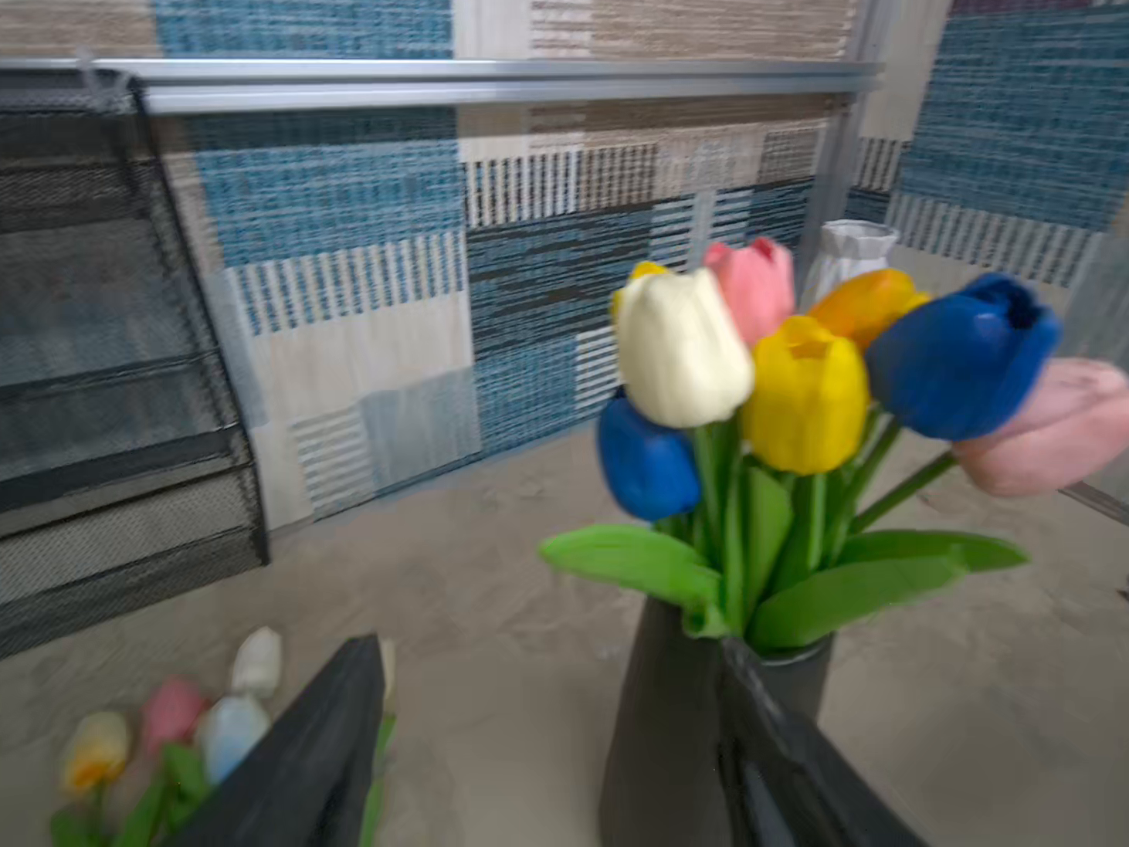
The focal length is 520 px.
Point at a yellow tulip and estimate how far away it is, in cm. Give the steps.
Pixel: (804, 411)
Edge pixels: (790, 471), (822, 326)
Apparent size = sqrt((822 - 790)**2 + (471 - 326)**2) = 148 px
Actual size ~ 4.1 cm
Distance = focal length * actual size / apparent size = 520 * 4.1 / 148 = 14.4 cm
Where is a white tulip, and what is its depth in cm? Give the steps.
Pixel: (686, 356)
Edge pixels: (619, 363), (739, 333)
Apparent size = sqrt((739 - 619)**2 + (363 - 333)**2) = 124 px
Actual size ~ 3.5 cm
Distance = focal length * actual size / apparent size = 520 * 3.5 / 124 = 14.7 cm
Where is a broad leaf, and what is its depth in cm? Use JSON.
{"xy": [1005, 559], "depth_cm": 14.8}
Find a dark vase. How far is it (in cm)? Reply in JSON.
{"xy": [659, 784], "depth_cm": 23.2}
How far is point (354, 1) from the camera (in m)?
0.399
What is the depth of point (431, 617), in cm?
44.3
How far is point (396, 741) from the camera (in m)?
0.362
